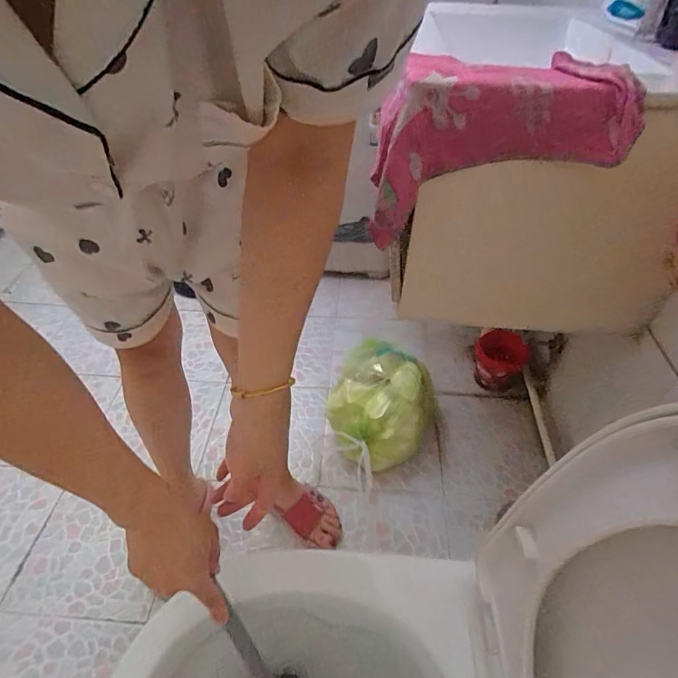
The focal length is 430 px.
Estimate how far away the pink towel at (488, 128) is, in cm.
54.2
